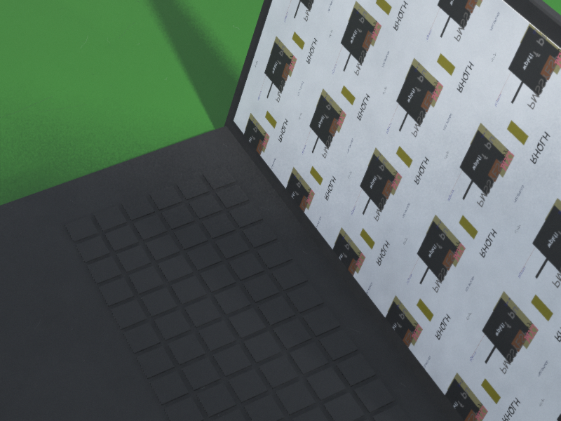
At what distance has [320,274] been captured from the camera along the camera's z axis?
0.608 metres

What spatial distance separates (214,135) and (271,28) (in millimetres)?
90

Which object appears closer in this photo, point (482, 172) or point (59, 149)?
point (482, 172)

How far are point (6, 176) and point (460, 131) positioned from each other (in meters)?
0.324

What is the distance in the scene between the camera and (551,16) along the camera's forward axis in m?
0.456

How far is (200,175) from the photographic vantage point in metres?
0.666

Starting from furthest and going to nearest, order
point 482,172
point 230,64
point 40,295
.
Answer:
point 230,64
point 40,295
point 482,172

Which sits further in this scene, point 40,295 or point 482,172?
point 40,295

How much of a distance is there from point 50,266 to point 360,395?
7.99 inches

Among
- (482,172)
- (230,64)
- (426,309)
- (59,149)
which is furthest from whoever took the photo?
(230,64)

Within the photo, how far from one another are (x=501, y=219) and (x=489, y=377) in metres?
0.081

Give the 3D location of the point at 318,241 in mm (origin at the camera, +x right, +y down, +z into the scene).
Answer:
(23, 19, 623)

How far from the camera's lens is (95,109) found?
2.399ft

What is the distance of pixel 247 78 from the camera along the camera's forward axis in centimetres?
67.2

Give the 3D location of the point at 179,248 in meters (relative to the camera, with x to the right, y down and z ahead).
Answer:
(-0.062, 0.023, 0.622)

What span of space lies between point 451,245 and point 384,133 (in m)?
0.076

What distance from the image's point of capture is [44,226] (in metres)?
0.635

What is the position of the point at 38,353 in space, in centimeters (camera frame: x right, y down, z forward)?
(-13.5, 8.0, 56.8)

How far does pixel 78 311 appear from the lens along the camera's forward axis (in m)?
0.589

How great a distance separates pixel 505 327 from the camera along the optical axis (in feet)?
1.631

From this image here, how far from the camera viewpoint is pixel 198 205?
646mm

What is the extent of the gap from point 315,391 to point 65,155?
0.855 feet
